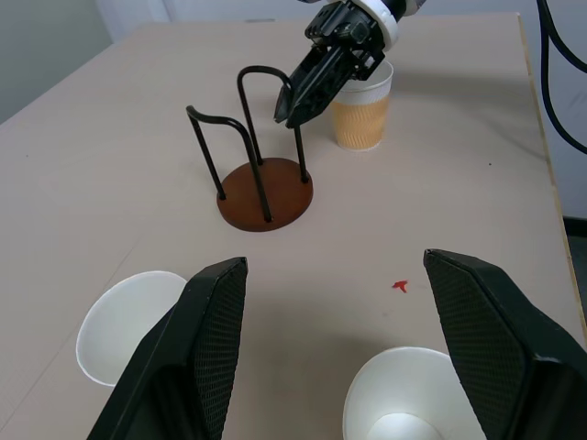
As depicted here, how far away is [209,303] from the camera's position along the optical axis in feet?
0.240

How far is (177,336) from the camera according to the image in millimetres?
66

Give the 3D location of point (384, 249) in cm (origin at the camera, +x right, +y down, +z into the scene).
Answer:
(7.5, 2.4, 30.1)

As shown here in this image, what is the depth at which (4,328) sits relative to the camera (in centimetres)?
30.8

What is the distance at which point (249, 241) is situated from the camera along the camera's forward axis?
1.078 ft

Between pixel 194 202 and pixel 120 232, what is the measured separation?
0.080m

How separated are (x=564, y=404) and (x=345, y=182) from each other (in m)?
0.309

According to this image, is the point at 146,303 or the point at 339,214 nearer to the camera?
the point at 146,303

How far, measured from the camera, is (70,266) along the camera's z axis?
0.344 meters

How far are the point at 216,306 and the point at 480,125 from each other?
40.1 cm

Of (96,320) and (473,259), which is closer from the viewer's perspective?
(473,259)

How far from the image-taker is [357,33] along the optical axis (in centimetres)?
26.0

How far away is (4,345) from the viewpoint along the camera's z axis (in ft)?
0.973

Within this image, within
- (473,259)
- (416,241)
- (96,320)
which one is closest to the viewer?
(473,259)

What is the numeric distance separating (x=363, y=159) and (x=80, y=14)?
0.853 meters

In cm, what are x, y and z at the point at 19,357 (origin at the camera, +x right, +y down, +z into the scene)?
(-22.1, 11.0, 28.7)

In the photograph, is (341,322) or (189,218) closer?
(341,322)

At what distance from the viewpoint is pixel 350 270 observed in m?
0.292

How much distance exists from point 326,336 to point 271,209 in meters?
0.132

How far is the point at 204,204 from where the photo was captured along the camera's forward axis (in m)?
0.371

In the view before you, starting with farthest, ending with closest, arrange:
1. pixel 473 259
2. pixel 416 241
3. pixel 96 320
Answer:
pixel 416 241 > pixel 96 320 > pixel 473 259

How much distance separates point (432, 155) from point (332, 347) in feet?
0.745

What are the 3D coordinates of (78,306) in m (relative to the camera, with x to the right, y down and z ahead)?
(-0.188, 0.074, 0.312)
